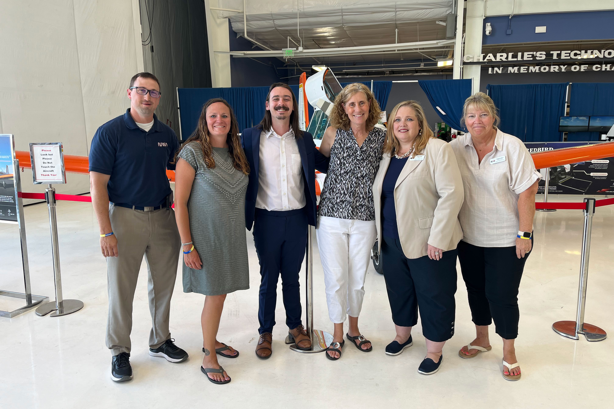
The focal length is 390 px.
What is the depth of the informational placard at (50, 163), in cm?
286.5
